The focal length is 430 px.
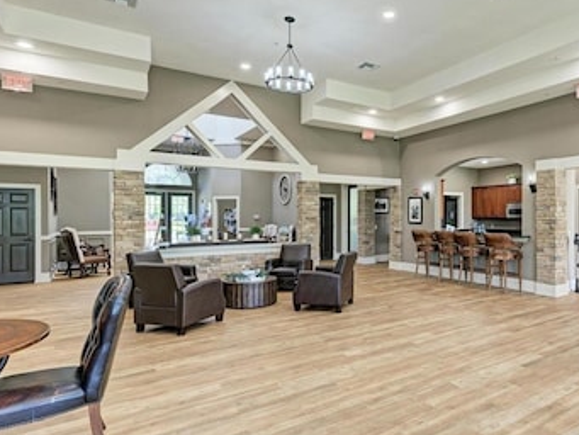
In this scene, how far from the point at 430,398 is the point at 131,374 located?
2.65m

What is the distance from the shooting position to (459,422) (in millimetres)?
2767

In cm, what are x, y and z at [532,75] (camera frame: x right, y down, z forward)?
(393, -230, 621)

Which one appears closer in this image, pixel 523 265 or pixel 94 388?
pixel 94 388

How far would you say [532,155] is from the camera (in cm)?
713

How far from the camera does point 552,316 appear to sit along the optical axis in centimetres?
531

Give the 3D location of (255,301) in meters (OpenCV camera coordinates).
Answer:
(-0.42, 1.26, 6.69)

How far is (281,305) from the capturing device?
6852 mm

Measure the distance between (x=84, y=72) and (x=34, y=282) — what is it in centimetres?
506

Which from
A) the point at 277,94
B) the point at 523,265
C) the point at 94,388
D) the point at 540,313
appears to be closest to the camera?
the point at 94,388

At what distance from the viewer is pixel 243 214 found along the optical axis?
1330 centimetres

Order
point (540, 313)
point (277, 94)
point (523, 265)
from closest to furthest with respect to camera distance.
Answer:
1. point (540, 313)
2. point (523, 265)
3. point (277, 94)

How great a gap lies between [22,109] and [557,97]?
28.8 feet

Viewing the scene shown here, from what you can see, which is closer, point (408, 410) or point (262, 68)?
point (408, 410)

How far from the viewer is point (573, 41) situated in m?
4.90

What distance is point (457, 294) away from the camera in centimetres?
710

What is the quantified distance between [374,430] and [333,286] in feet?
11.1

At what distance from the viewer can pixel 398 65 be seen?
24.0ft

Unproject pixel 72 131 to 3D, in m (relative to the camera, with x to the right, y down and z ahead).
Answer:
(-3.44, -1.43, 8.05)

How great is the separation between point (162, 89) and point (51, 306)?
403cm

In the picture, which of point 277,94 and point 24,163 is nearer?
point 24,163

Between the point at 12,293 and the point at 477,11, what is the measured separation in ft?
30.1

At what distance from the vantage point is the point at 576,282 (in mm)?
7036
